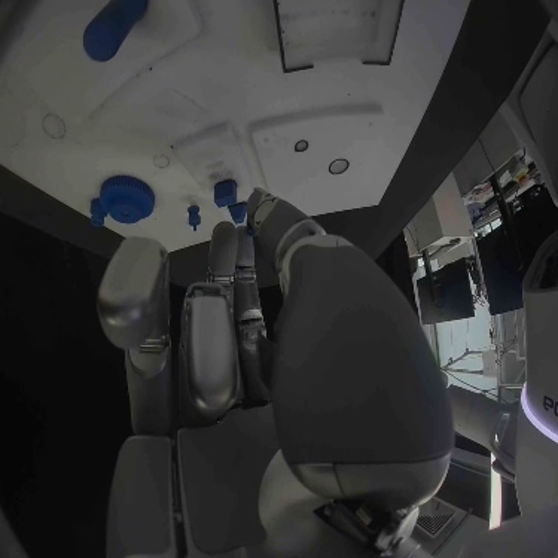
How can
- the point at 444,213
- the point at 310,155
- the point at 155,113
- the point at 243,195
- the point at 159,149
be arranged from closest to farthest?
the point at 155,113 < the point at 159,149 < the point at 310,155 < the point at 243,195 < the point at 444,213

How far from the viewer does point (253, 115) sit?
13.7cm

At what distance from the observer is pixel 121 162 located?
0.14 m

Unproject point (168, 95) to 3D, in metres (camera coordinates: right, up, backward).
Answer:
(-0.076, 0.102, -0.105)

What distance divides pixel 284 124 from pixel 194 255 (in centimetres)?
27.3

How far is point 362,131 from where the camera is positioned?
0.15m

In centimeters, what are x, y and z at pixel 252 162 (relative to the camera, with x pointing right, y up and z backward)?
(-2.5, 8.9, -17.9)

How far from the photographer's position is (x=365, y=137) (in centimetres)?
16.2

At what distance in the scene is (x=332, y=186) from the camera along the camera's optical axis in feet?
0.75

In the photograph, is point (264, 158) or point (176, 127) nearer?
point (176, 127)

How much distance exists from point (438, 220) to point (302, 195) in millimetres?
1562

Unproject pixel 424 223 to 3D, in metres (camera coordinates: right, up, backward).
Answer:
(1.179, 0.367, -1.354)

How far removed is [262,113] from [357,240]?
345mm

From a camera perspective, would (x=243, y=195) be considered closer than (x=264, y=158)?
No

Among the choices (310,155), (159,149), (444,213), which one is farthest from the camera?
(444,213)

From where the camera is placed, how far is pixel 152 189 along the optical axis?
182 mm

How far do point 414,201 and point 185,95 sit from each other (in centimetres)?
35.1

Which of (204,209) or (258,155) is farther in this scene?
(204,209)

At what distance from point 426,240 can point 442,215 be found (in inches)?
8.67

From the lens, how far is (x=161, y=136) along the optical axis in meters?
0.13

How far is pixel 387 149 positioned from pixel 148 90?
22.0 cm

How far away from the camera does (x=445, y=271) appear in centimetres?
136.2

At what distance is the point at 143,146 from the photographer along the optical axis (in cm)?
13.3
